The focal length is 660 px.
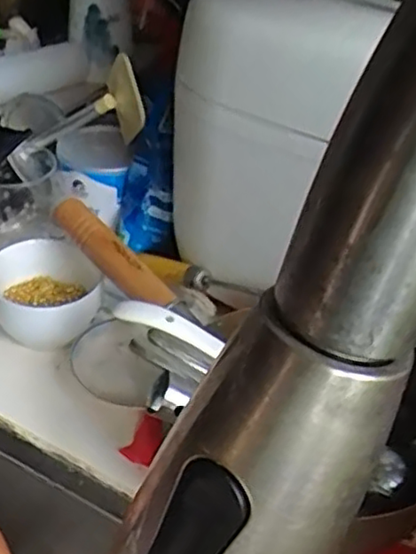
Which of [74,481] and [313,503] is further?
[74,481]

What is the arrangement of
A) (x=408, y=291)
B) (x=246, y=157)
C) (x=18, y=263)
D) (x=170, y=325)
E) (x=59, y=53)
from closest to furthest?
(x=408, y=291) → (x=170, y=325) → (x=246, y=157) → (x=18, y=263) → (x=59, y=53)

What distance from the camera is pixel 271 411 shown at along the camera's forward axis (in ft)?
0.392

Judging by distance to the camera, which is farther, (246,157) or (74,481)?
(246,157)

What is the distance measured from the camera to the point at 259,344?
12.2 centimetres

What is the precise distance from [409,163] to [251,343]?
0.043 meters

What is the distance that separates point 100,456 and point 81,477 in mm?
22

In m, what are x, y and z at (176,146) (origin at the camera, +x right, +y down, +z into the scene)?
(-0.025, -0.097, 0.545)

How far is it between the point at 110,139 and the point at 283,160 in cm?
23.4

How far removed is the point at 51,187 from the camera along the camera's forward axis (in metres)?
0.579

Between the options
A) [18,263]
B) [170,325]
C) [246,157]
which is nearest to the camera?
[170,325]

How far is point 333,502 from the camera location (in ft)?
0.410

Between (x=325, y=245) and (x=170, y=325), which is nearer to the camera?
(x=325, y=245)

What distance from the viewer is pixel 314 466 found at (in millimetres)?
120

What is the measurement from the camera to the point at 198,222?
55.6cm

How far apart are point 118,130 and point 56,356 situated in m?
0.232

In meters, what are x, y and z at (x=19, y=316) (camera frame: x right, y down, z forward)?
(-0.147, 0.031, 0.511)

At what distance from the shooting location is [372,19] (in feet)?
1.452

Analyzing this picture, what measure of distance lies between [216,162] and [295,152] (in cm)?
6.2

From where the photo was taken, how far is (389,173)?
0.331ft

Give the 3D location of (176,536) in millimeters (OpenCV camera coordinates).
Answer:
(-6, 54, 132)

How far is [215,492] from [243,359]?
0.089ft

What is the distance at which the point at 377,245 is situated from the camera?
10.4cm
